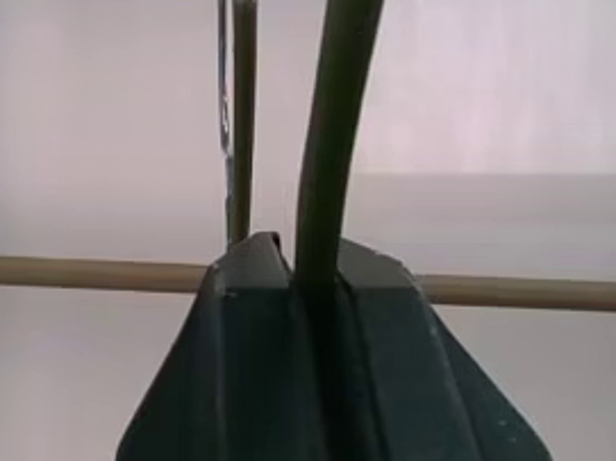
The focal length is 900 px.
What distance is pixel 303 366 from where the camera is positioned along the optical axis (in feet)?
0.23

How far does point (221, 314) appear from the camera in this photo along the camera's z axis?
0.247ft

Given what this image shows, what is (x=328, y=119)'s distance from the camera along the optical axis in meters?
0.08

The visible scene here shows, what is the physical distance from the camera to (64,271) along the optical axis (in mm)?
834

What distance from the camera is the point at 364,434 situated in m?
0.07

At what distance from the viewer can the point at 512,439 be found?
0.229 ft

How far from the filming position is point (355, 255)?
8.2 centimetres

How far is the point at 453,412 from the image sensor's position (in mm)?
68
